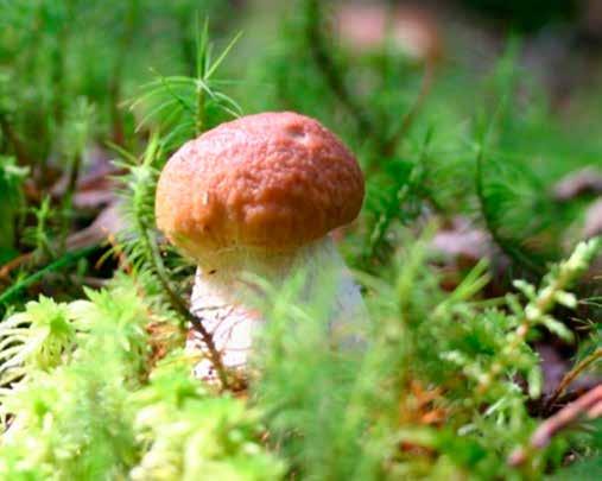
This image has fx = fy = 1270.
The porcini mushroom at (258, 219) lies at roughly 32cm from the camera.
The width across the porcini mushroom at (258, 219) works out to 6cm.
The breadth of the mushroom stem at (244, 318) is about 4cm.
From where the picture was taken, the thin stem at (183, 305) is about 32cm away.
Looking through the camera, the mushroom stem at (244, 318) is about 33cm away.
